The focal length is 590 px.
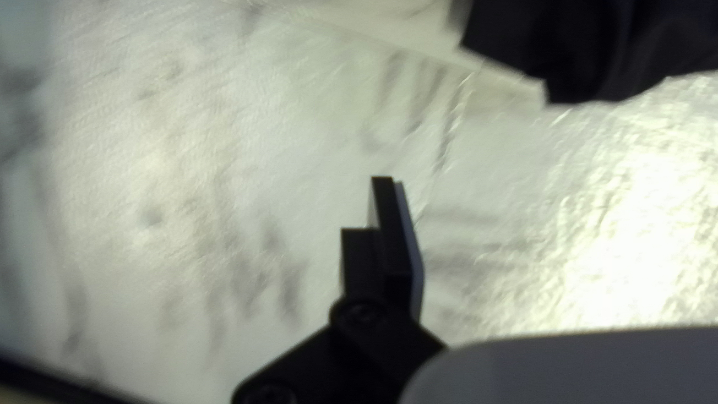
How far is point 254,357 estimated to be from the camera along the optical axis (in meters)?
0.419

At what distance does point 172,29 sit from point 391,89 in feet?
0.430

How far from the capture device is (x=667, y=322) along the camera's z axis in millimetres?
379

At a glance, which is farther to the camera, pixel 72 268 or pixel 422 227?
pixel 72 268

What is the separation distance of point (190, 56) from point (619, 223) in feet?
0.884

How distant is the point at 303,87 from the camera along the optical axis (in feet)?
1.133

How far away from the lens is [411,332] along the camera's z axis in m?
0.098

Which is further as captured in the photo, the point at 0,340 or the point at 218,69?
the point at 0,340

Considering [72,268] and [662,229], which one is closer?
[662,229]

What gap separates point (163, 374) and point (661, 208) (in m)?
0.350

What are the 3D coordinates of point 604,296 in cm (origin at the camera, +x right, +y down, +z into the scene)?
(15.1, 5.8, 37.7)

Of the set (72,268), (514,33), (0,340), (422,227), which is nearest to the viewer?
(514,33)

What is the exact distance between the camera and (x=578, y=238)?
1.197 feet

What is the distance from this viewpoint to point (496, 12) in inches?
12.23

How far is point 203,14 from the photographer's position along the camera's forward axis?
0.334m

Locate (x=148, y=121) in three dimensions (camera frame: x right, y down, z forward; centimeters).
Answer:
(-13.0, -5.0, 36.1)

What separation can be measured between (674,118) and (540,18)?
0.097 meters

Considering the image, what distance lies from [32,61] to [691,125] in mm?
383

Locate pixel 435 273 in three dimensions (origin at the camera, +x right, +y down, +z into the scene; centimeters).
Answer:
(4.8, 4.6, 38.2)

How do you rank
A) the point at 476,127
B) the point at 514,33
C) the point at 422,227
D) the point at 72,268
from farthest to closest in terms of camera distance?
the point at 72,268
the point at 422,227
the point at 476,127
the point at 514,33

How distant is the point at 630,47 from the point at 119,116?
0.284 meters

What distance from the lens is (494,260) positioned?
375 millimetres

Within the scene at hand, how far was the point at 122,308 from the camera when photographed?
16.35 inches
